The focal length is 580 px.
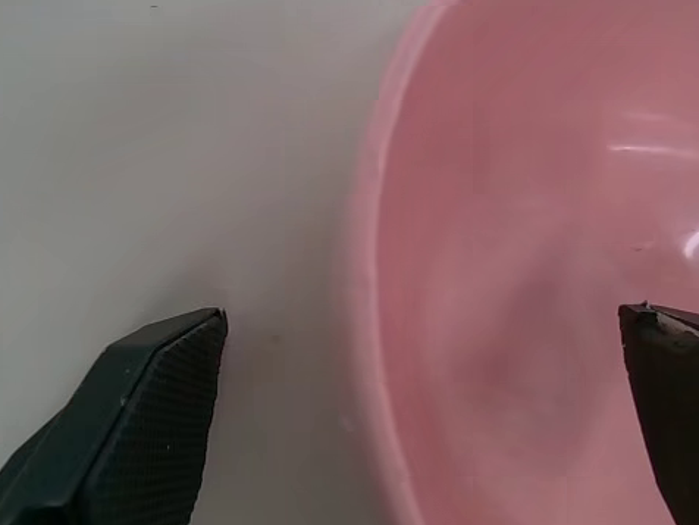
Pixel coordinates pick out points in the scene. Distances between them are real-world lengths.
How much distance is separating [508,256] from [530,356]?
21 mm

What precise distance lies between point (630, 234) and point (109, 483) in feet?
0.386

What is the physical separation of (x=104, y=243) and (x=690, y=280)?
0.417 ft

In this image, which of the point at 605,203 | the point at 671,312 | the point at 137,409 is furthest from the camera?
the point at 605,203

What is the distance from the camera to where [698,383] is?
0.243 feet

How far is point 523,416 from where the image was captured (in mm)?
113

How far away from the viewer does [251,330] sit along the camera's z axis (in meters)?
0.110

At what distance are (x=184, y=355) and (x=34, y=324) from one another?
0.123ft

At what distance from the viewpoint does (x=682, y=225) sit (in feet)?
0.439

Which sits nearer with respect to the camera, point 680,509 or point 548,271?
point 680,509

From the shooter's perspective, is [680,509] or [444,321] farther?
[444,321]

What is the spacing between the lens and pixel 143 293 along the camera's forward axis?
109 mm

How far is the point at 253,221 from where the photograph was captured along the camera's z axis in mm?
116

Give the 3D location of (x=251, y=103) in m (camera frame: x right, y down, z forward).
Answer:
(-0.021, -0.034, 0.124)

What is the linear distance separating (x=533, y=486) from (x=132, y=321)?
81mm

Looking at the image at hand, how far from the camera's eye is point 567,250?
126 mm

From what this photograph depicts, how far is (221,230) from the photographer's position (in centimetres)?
11.5

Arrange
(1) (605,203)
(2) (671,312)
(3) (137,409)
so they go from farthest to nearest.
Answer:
1. (1) (605,203)
2. (2) (671,312)
3. (3) (137,409)

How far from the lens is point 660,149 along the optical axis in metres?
0.135

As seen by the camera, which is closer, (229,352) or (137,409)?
(137,409)

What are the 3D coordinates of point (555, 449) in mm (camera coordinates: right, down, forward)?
(41, 37, 112)

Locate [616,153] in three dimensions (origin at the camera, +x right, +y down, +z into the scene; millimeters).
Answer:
(62, -25, 131)
